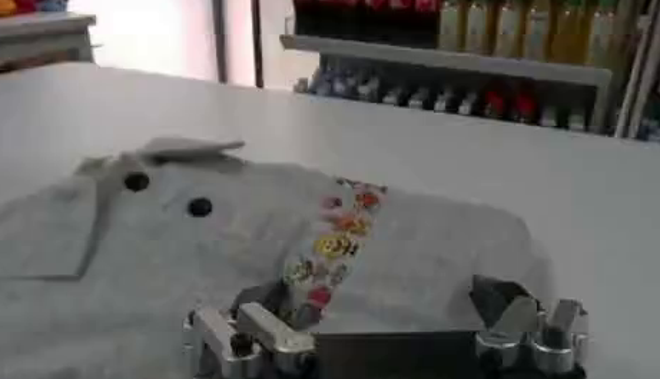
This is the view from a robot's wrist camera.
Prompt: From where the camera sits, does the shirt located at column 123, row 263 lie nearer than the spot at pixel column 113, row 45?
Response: Yes.

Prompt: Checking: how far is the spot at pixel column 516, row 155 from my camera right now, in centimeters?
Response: 40.8 cm.

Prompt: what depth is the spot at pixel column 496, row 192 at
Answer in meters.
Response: 0.341 m.

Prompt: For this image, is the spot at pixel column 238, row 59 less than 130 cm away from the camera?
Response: No.

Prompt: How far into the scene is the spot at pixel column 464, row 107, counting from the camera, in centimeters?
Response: 126.7 cm.

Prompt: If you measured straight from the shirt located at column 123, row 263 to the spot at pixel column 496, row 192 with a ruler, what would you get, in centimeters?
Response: 24.8 cm.

